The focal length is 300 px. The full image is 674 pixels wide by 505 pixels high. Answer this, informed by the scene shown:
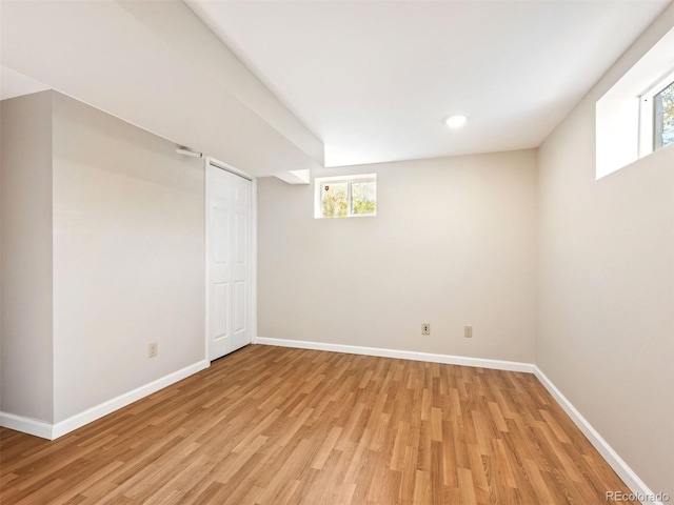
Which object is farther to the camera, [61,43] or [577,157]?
[577,157]

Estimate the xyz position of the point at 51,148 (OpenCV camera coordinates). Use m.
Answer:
(-1.87, -0.68, 1.93)

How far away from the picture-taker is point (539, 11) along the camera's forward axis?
1348mm

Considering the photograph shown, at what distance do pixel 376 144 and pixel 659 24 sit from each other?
1.99 meters

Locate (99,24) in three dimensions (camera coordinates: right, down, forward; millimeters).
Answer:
(-917, -880, 1145)

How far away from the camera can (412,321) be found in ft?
11.6

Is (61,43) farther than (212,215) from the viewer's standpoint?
No

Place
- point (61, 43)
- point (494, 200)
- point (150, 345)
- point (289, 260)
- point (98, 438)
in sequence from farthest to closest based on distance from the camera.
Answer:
point (289, 260) → point (494, 200) → point (150, 345) → point (98, 438) → point (61, 43)

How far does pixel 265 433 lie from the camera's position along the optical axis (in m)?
2.04

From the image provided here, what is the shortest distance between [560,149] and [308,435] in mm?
3038

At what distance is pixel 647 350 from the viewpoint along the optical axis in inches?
57.4

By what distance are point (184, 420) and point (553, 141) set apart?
12.7 ft

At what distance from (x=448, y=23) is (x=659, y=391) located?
1.99 m

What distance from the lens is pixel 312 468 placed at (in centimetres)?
170

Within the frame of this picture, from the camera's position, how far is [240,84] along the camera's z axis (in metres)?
1.75

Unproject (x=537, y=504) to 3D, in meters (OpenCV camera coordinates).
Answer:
(0.98, 1.23, 1.45)

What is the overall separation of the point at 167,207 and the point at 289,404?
81.8 inches

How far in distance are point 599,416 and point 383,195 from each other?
2.71 metres

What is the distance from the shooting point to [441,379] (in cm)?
298

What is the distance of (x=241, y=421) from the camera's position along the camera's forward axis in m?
2.19

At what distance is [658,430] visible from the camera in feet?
4.44

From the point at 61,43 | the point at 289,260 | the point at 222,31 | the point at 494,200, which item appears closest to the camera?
the point at 61,43
